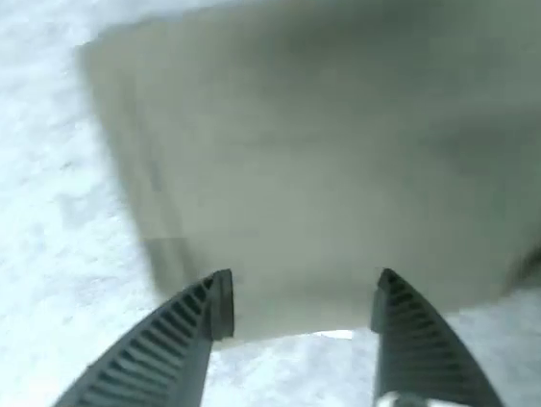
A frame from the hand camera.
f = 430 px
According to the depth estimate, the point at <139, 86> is twenty centimetres from the camera.
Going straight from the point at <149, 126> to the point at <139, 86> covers two centimetres.
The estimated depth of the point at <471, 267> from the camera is twenty-one centimetres.
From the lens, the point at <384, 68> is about nineteen centimetres away.
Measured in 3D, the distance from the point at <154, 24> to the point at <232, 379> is eighteen centimetres.
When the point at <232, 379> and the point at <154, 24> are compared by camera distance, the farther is the point at <232, 379>.
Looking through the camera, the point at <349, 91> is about twenty centimetres away.
